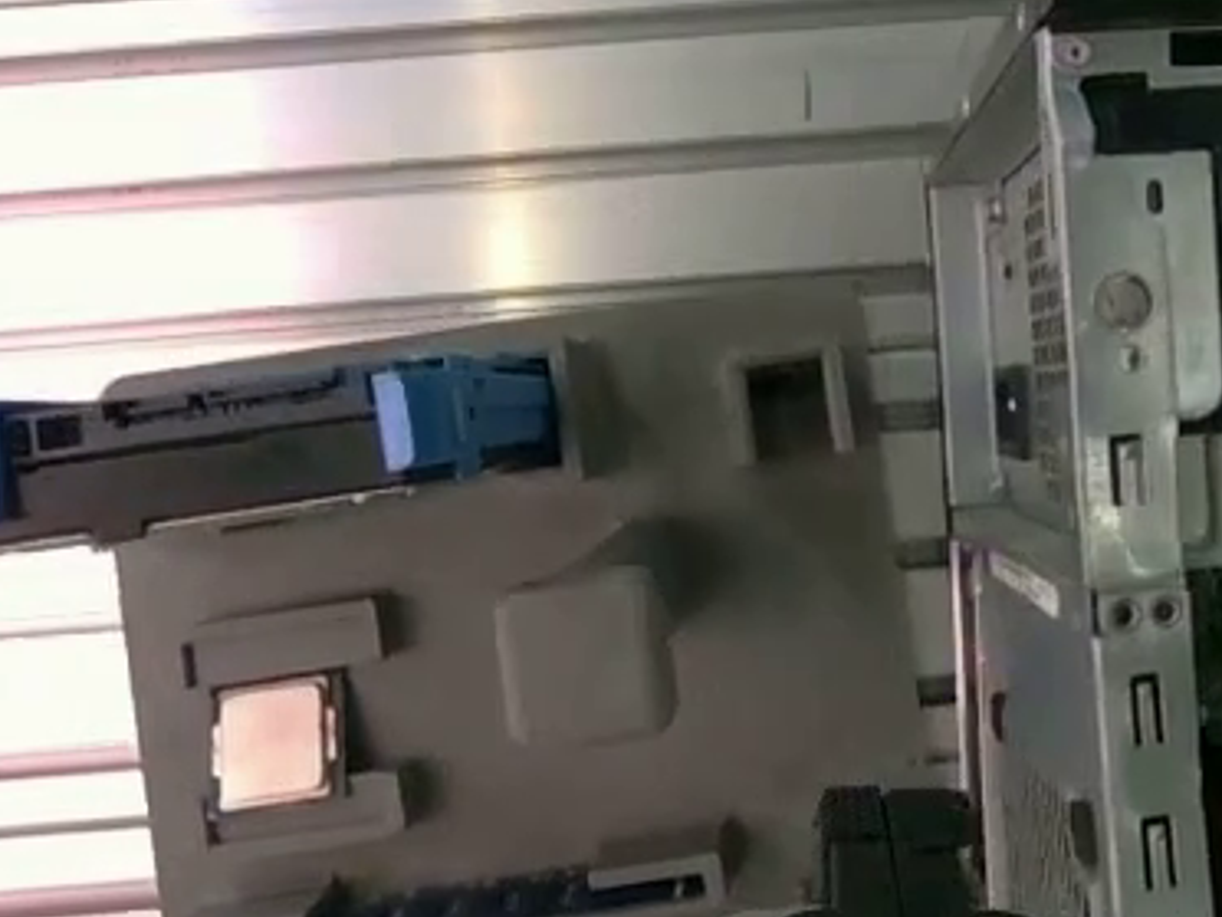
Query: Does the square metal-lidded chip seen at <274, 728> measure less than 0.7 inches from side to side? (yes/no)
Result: No
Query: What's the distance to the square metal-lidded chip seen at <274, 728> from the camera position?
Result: Approx. 13.9 inches
